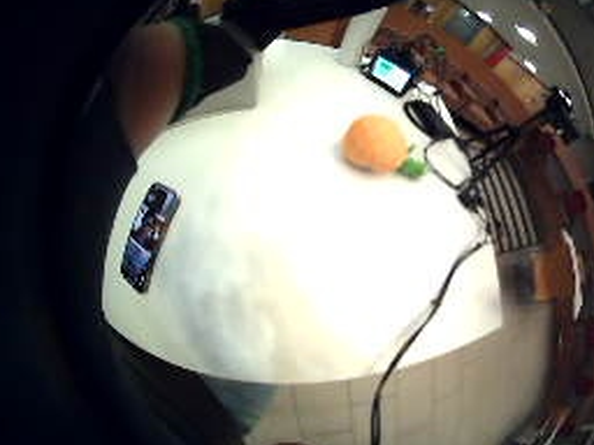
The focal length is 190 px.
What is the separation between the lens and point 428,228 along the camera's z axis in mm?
300

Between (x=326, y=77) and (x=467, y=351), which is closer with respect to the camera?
(x=326, y=77)

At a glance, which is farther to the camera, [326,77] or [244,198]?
[326,77]

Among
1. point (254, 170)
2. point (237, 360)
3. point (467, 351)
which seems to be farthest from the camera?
point (467, 351)

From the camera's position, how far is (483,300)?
0.852 ft

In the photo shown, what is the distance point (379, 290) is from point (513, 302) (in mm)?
1828

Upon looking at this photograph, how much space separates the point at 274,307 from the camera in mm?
253

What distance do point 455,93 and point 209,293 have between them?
271.3cm

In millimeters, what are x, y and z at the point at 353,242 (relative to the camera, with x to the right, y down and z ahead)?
(88, 31, 288)

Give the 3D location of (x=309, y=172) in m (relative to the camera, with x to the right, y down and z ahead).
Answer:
(0.020, -0.085, 0.321)

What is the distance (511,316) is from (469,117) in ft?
7.798

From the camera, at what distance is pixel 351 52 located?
0.409m

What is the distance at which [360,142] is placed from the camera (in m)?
0.267

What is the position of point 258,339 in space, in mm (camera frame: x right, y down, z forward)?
(-65, 160, 237)

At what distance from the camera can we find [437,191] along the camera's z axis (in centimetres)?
33.0

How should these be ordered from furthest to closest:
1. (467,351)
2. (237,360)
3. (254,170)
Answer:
(467,351) → (254,170) → (237,360)

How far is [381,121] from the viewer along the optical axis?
0.824 feet

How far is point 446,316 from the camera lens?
254 mm

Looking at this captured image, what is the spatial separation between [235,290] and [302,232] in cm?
13.1

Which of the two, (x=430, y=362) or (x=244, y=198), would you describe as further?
(x=430, y=362)

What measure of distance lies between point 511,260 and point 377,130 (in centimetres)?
188.1

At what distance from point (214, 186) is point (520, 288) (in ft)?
7.292

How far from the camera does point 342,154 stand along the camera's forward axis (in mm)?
339
